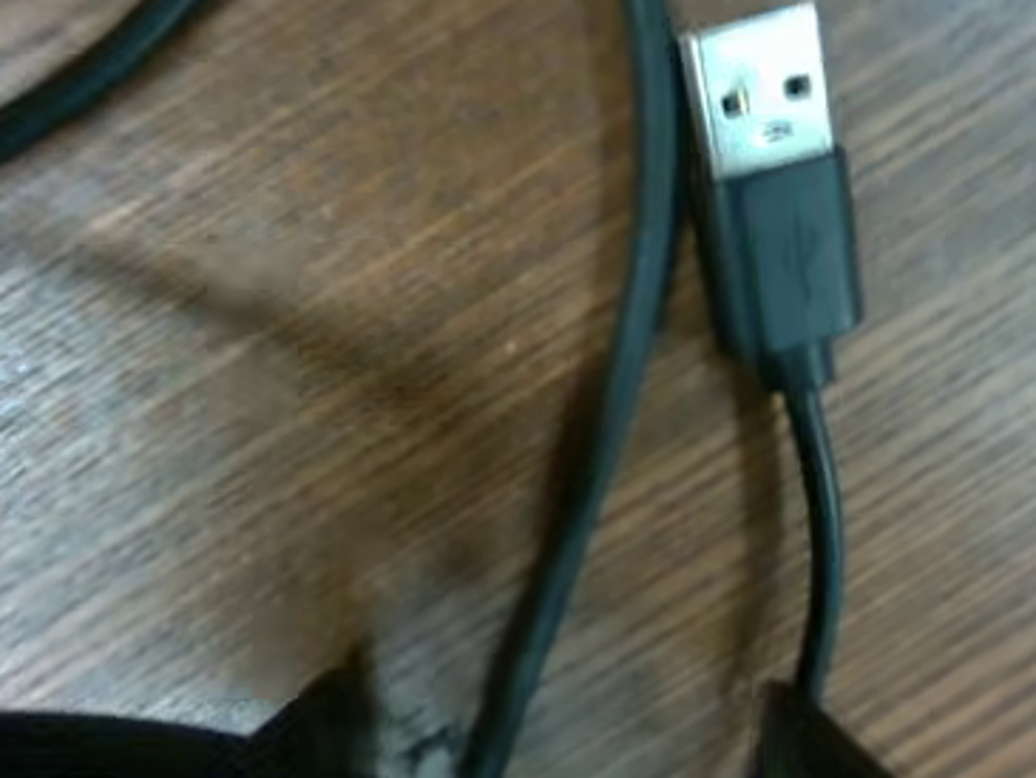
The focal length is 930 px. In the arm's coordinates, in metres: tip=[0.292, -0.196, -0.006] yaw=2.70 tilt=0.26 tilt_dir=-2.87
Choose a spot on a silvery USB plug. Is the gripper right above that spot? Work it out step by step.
Silvery USB plug: pixel (767, 140)
Where the gripper would land: (553, 688)
Error right in the picture ≈ 0.019 m
Error up in the picture ≈ 0.058 m
Picture right, in the arm's axes = (cos(yaw), sin(yaw)) = (cos(2.70), sin(2.70)) = (-0.904, 0.427)
Picture up, in the arm's axes = (-sin(yaw), cos(yaw)) = (-0.427, -0.904)
Move = error right * picture right + error up * picture up = 0.019 * (-0.904, 0.427) + 0.058 * (-0.427, -0.904) = (-0.042, -0.044) m
Target = tip + move = (0.292, -0.196) + (-0.042, -0.044) = (0.250, -0.240) m
Distance to move = sqrt((-0.042)^2 + (-0.044)^2) = 0.061 m
Lined up (within 0.02 m)? 0.061 >= 0.02, so no
